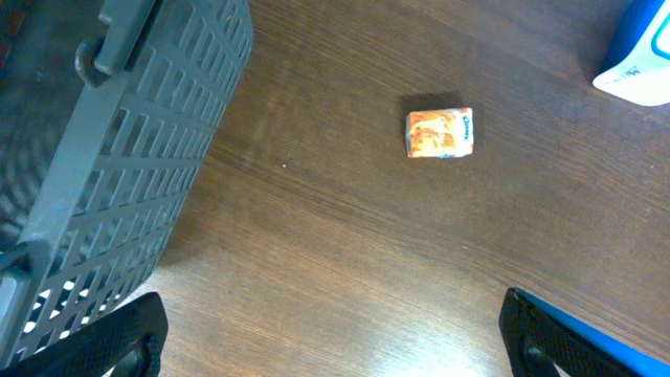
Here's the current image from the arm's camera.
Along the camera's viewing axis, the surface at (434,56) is 16.5 inches out.
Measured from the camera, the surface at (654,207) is 17.0 inches away.
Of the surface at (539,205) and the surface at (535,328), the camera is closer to the surface at (535,328).
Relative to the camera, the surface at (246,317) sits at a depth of 16.7 inches.
